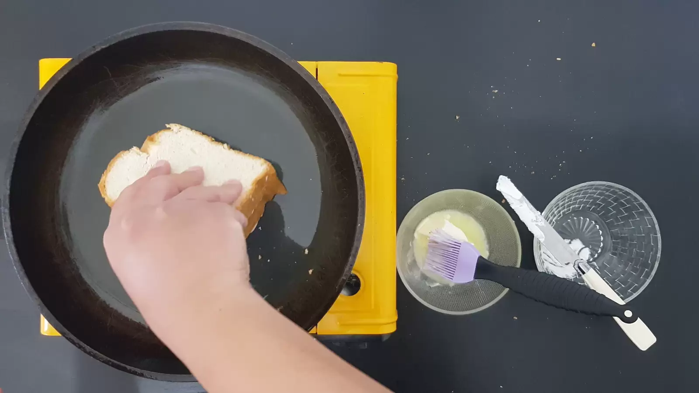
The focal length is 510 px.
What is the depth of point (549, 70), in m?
0.544
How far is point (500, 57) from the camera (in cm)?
54.5
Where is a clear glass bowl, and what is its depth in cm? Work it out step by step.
Position in the image: (607, 233)
Opposite edges: (558, 196), (654, 271)
Apparent size = √((654 - 558)² + (271 - 196)²) = 122 px
Real size ≈ 12.8 cm
Distance = focal length · real size / apparent size = 510 · 12.8 / 122 = 53.5 cm
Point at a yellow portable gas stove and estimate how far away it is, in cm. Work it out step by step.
Position in the image: (380, 189)
Opposite edges: (327, 63), (377, 335)
Apparent size = √((377 - 327)² + (335 - 63)²) = 277 px
Real size ≈ 26.0 cm
Distance = focal length · real size / apparent size = 510 · 26.0 / 277 = 47.9 cm
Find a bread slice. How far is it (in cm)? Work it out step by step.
Position in the image: (201, 156)
Opposite edges: (112, 159), (285, 188)
Apparent size = √((285 - 112)² + (188 - 159)²) = 175 px
Real size ≈ 15.9 cm
Distance = focal length · real size / apparent size = 510 · 15.9 / 175 = 46.3 cm
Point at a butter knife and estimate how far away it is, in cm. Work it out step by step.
Position in the image: (571, 258)
Opposite edges: (498, 178), (651, 345)
Apparent size = √((651 - 498)² + (345 - 178)²) = 226 px
Real size ≈ 21.5 cm
Distance = focal length · real size / apparent size = 510 · 21.5 / 226 = 48.5 cm
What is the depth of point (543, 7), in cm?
54.8
